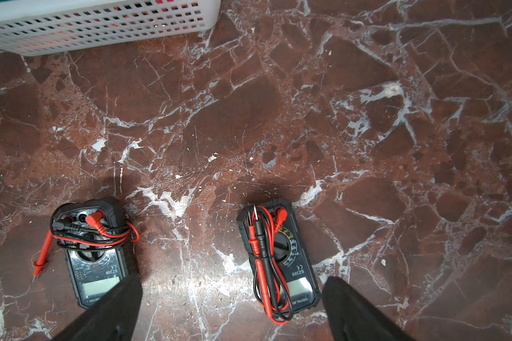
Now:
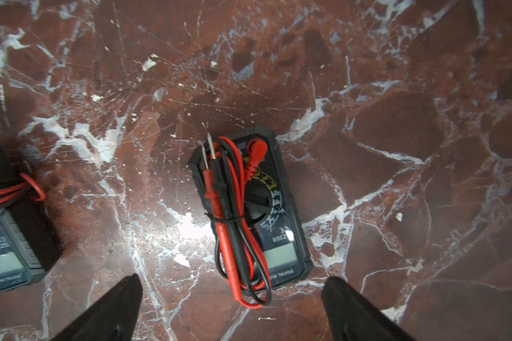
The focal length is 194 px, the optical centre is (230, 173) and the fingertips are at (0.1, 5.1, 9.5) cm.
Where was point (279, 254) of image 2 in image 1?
[297, 285]
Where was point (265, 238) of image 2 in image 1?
[286, 273]
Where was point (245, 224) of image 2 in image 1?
[274, 261]
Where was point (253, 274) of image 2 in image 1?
[279, 299]
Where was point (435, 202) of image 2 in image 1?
[408, 252]
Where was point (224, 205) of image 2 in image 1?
[262, 247]
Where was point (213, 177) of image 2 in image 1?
[256, 230]
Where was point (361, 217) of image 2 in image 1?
[355, 261]
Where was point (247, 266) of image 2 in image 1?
[275, 292]
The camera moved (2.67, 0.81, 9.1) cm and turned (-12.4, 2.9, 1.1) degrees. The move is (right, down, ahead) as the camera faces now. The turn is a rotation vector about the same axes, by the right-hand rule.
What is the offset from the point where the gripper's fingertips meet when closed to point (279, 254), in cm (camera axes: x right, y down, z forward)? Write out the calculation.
In image 1: (297, 285)
Lens distortion: small, but non-square pixels can throw off triangulation
Depth by eye ≈ 14.9 cm
Right of the camera ≈ 3.7 cm
Down from the camera ≈ 5.8 cm
Offset = (right, down, depth) − fingertips = (3.7, 5.8, 14.9) − (0.1, 5.1, 9.5) = (3.6, 0.7, 5.4) cm
If I closed now, would that point be between the fingertips? no
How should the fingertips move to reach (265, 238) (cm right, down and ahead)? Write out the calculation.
In image 1: (286, 273)
Lens distortion: small, but non-square pixels can throw off triangulation
Depth by eye ≈ 14.7 cm
Right of the camera ≈ 2.6 cm
Down from the camera ≈ 4.6 cm
Offset = (right, down, depth) − fingertips = (2.6, 4.6, 14.7) − (0.1, 5.1, 9.5) = (2.5, -0.5, 5.2) cm
If I closed now, would that point be between the fingertips? no
